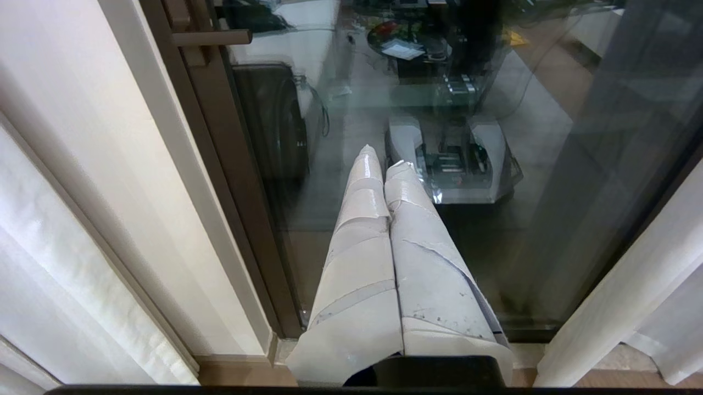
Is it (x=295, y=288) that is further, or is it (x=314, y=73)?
(x=295, y=288)

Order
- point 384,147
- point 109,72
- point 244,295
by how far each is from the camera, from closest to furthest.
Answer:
point 109,72 < point 384,147 < point 244,295

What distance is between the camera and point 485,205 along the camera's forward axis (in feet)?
2.67

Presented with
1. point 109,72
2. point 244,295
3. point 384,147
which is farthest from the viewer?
point 244,295

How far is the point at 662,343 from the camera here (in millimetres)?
1045

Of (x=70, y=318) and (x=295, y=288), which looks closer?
(x=70, y=318)

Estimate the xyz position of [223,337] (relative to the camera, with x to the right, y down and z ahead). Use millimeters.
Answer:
(-389, 393, 1075)

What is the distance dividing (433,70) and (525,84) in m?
0.16

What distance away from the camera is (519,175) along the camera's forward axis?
0.75 meters

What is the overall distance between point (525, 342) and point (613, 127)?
806mm

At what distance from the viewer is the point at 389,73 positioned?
61.3 cm

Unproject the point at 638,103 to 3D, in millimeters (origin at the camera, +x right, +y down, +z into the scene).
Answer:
(505, -184, 627)

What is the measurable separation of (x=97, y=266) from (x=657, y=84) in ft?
3.37

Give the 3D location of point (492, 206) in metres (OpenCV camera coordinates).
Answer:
(0.318, -0.002, 0.815)

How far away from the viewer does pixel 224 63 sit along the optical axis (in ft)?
1.94

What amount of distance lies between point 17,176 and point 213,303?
540 mm

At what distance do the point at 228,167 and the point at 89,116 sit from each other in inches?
9.71

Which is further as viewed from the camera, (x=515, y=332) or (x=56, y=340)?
(x=515, y=332)

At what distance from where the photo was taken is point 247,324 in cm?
102.2

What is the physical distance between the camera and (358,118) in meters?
0.68

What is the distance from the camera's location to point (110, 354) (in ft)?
2.55

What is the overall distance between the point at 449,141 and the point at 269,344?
87.6 cm

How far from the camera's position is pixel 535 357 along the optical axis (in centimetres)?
114.7
